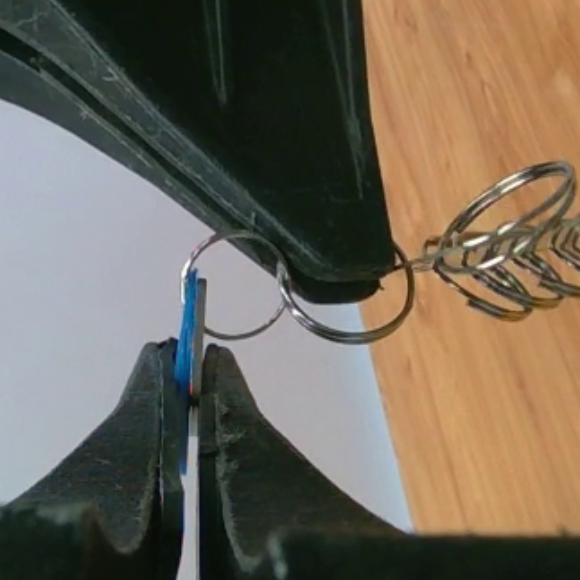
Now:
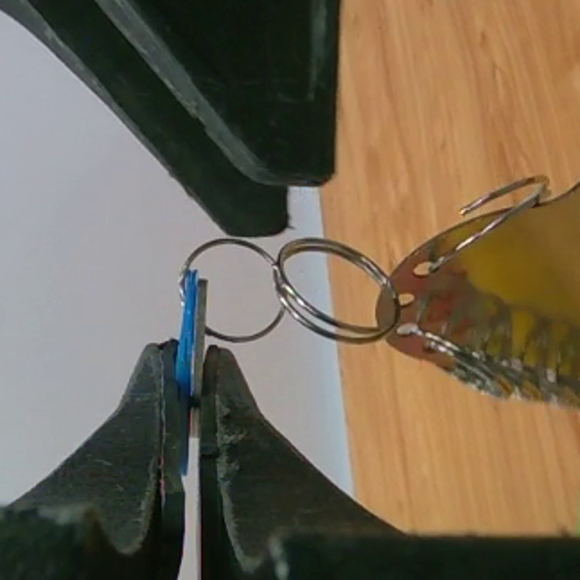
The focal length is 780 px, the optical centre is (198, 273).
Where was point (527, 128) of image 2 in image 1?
[521, 138]
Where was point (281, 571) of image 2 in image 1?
on the gripper
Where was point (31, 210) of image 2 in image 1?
[60, 283]
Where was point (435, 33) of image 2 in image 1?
[424, 59]
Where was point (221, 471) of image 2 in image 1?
on the gripper
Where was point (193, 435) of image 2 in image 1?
on the gripper
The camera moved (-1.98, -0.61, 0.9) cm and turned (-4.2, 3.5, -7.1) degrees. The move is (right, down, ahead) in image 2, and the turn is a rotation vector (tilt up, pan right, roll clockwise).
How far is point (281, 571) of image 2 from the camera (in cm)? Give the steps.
Match in image 1: it moves with the camera, so can't triangulate
Depth ≈ 3.4 cm
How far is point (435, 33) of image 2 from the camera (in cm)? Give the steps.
Match in image 1: (424, 59)
Lens distortion: small
Corrected for the turn = (424, 59) rotated by (4.2, -3.5, 7.1) degrees = (406, 28)
Shift in x = 406 - 435 = -29 px
Pixels from centre = 406 - 198 = 208 px
Depth = (focal length × move right - pixels from centre × move ahead) / shift = (780 × (-1.98) - 208 × 0.9) / (-29) = (-1544.4 - 187.2) / (-29) = -1731.6 / (-29) = 59.7 cm
